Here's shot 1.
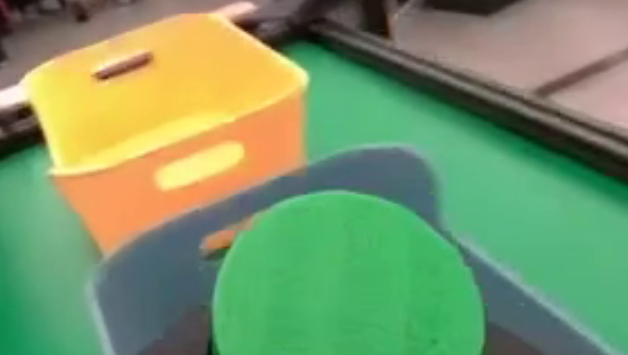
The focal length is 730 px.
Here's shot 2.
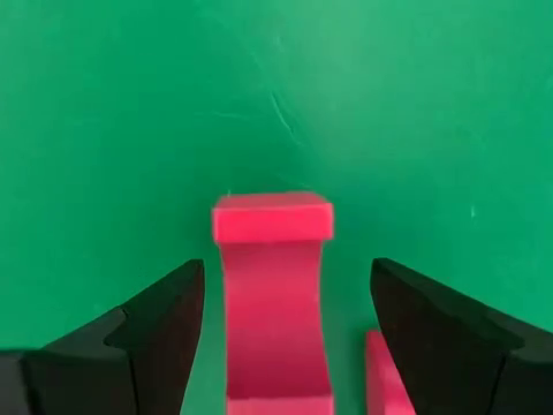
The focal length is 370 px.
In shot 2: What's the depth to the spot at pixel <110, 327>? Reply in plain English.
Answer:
It's about 62 mm away.
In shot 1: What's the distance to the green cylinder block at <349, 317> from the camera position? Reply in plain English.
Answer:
I'd estimate 81 mm.
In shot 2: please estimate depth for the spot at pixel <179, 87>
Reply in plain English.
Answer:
The camera is 104 mm from the spot at pixel <179, 87>.
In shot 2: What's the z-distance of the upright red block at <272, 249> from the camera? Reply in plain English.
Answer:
The upright red block at <272, 249> sits about 84 mm away.
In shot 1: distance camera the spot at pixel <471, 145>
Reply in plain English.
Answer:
435 mm from the camera.
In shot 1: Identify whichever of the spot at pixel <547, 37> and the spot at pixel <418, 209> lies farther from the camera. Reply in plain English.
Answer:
The spot at pixel <547, 37> lies farther out.
